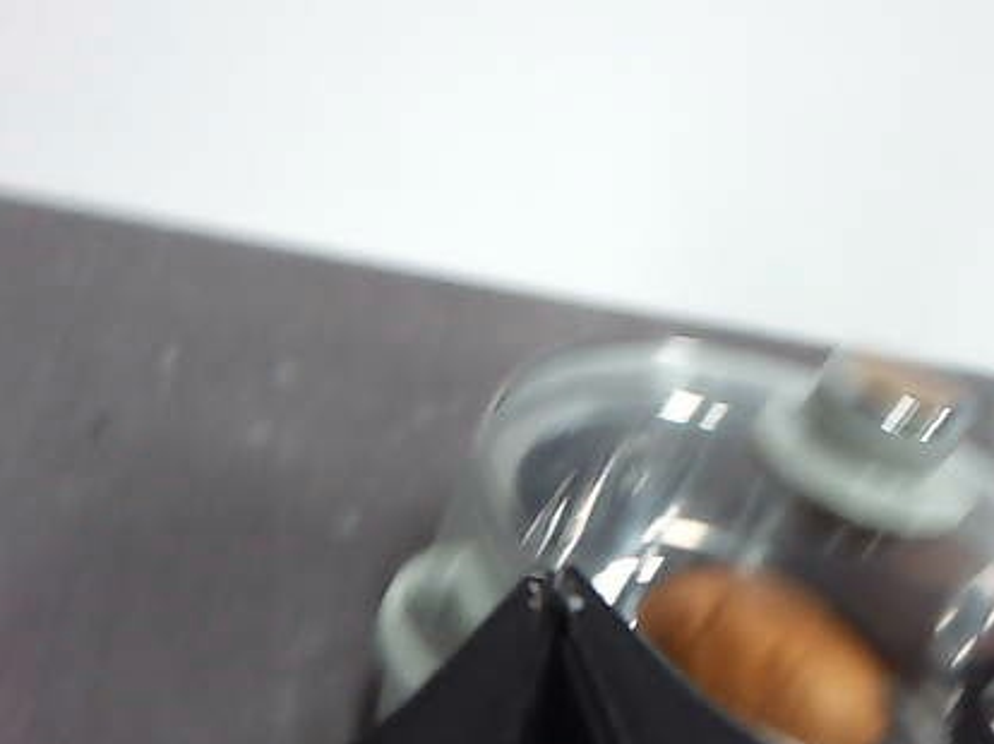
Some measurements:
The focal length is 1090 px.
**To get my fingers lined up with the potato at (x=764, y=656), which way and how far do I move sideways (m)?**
I'd say 0.070 m right.

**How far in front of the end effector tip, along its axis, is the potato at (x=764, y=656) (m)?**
Around 0.190 m forward.

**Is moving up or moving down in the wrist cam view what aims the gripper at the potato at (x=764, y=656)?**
Down in the wrist-cam view.

